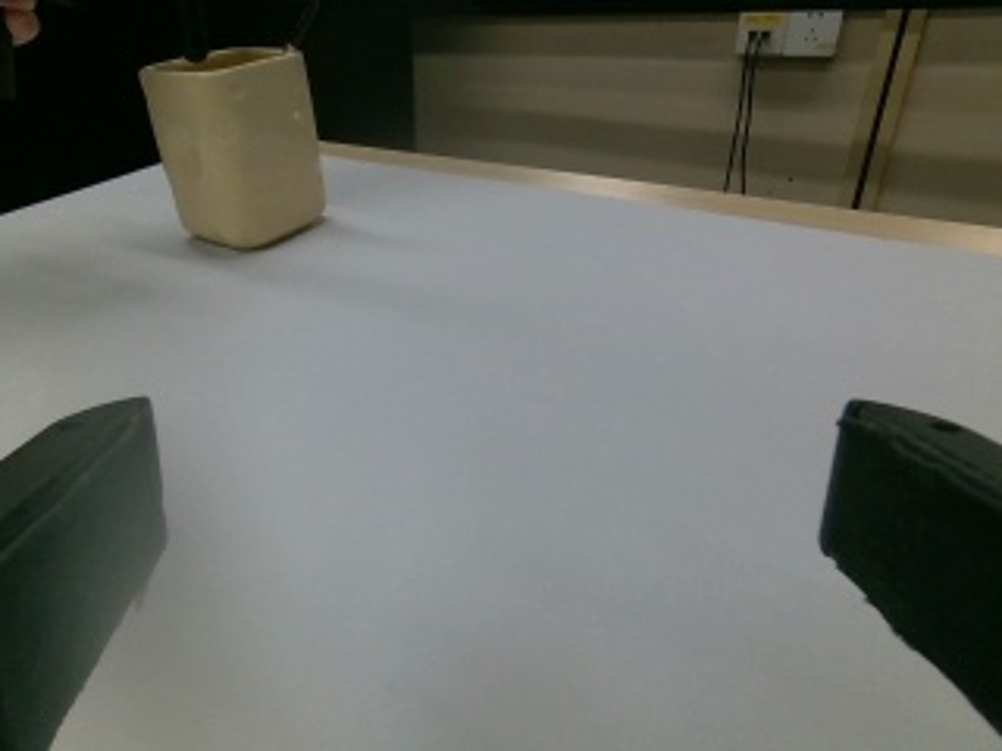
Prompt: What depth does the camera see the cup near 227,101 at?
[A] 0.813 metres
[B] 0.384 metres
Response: [B] 0.384 metres

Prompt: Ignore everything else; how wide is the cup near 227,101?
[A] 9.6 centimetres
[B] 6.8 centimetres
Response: [A] 9.6 centimetres

